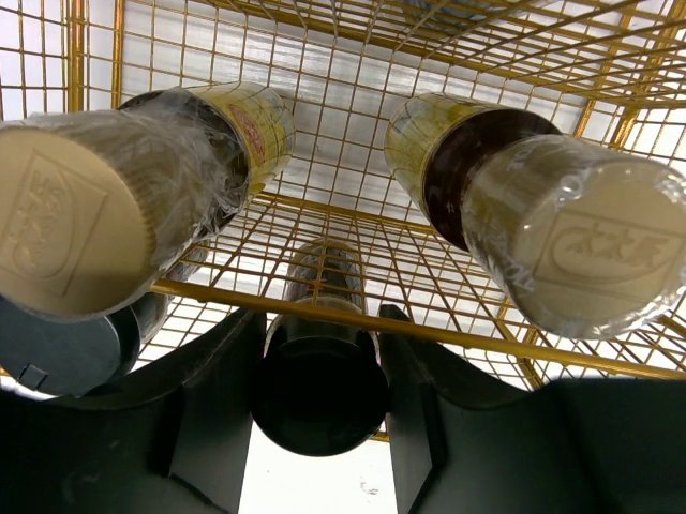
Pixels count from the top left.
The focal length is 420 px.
gripper lateral delta to the pale jar at pixel (70,225): left by 30 mm
fingertips to the dark jar at pixel (319,398): 46 mm
